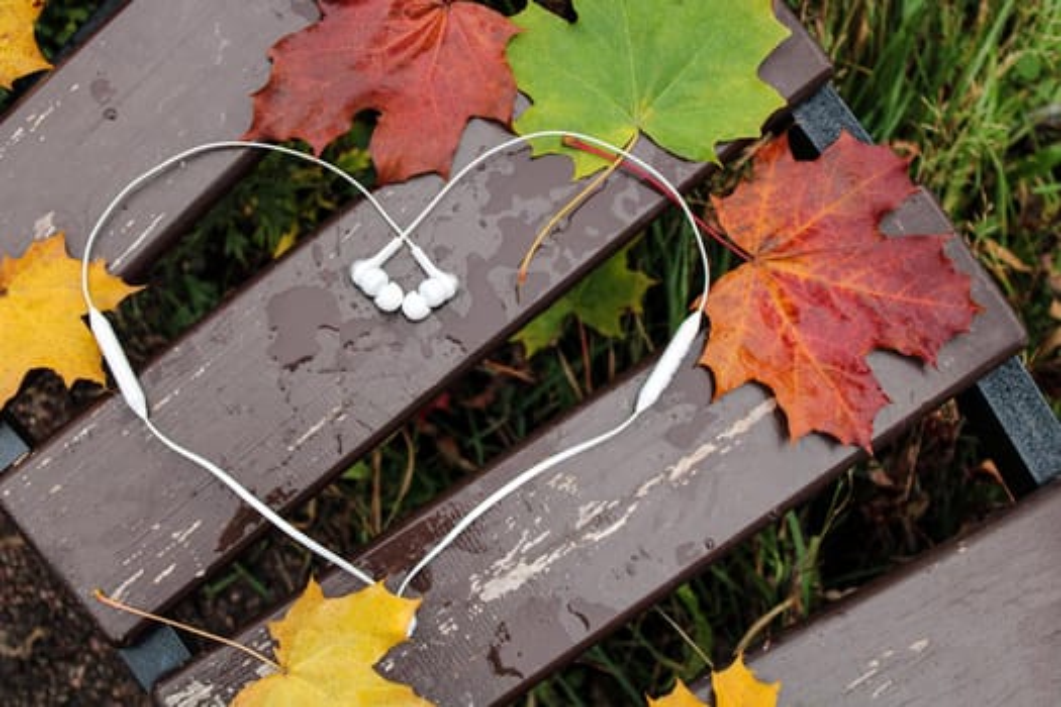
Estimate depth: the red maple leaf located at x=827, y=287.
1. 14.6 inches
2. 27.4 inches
2
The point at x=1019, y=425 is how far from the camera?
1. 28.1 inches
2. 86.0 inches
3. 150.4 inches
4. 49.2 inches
1
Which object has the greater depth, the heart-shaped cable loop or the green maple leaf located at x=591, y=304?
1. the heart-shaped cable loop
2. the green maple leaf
2
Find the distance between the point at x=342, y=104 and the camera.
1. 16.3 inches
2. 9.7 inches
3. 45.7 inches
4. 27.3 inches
4
